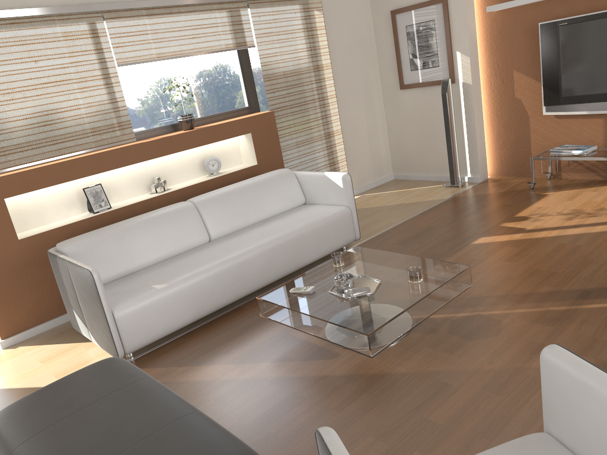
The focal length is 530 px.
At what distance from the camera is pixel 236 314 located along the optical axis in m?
3.70

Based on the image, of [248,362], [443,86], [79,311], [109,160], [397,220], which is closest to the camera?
[248,362]

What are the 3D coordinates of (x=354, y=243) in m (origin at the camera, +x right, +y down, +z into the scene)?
(0.45, 0.14, 4.66)

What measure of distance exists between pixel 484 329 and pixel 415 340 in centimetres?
39

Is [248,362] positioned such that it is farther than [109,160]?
No

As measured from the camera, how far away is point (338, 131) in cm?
602

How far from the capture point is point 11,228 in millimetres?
3821

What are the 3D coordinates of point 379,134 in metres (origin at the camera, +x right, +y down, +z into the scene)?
(0.94, -1.15, 6.52)

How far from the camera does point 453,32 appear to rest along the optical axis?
218 inches

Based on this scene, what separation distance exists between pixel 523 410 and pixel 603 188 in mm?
3427

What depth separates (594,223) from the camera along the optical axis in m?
4.11

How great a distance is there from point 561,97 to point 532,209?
4.13 ft

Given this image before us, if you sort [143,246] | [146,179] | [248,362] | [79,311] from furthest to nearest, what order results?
[146,179] > [143,246] > [79,311] > [248,362]

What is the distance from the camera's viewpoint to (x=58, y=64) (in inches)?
157

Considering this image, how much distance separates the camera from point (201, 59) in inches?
200

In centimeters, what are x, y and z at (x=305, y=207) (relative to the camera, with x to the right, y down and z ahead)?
(2, -18, 470)

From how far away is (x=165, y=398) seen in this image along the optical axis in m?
2.21

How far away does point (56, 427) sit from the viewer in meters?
2.14

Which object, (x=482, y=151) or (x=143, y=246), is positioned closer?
(x=143, y=246)

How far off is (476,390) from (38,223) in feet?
11.4

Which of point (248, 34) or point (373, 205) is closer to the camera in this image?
point (248, 34)

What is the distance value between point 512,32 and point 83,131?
4213 millimetres

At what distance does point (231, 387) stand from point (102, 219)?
210 cm
